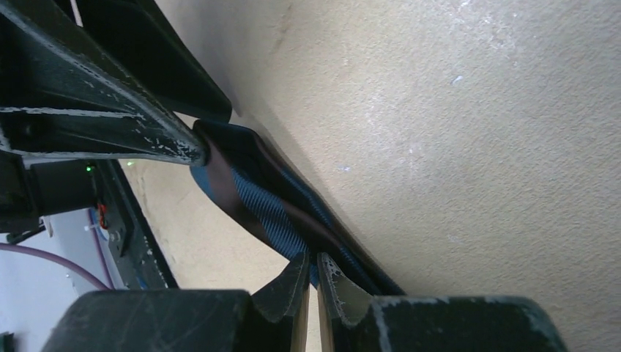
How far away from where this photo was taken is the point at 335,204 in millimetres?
151

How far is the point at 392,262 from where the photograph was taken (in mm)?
135

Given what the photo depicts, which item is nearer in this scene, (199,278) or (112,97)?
(112,97)

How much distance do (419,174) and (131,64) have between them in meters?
0.153

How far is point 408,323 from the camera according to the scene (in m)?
0.036

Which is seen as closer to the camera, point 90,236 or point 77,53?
point 77,53

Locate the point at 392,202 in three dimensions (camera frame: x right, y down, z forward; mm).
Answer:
(31, 9, 129)

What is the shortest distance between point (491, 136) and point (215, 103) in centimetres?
13.7

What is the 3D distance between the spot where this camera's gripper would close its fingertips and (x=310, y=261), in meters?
0.002

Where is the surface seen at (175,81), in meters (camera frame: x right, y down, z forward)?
(-0.075, -0.052, 0.168)

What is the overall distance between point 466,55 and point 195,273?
262mm

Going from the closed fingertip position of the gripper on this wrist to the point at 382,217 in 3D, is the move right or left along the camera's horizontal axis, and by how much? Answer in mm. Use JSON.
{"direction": "right", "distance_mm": 30}

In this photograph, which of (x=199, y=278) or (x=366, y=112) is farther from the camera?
(x=199, y=278)

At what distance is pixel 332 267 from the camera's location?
0.123 metres

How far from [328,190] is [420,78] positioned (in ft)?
0.214

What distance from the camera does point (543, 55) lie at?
88mm

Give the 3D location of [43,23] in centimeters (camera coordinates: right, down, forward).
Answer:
(-9.3, -5.3, 10.7)

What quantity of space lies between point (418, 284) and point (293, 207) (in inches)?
2.56

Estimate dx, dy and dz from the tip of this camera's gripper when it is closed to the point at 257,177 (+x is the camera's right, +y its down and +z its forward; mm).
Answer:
(-28, -37, 18)

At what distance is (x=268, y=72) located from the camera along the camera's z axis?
0.167 m

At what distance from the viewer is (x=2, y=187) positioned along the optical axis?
1.039 ft

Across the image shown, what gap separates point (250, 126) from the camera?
0.609 ft

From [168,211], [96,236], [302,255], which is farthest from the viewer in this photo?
[96,236]

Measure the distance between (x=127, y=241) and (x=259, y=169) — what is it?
295 millimetres

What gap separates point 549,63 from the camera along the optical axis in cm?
8.7

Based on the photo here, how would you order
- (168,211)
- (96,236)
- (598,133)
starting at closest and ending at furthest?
(598,133) → (168,211) → (96,236)

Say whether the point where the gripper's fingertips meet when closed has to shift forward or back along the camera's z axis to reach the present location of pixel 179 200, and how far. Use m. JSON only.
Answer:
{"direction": "forward", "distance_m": 0.126}
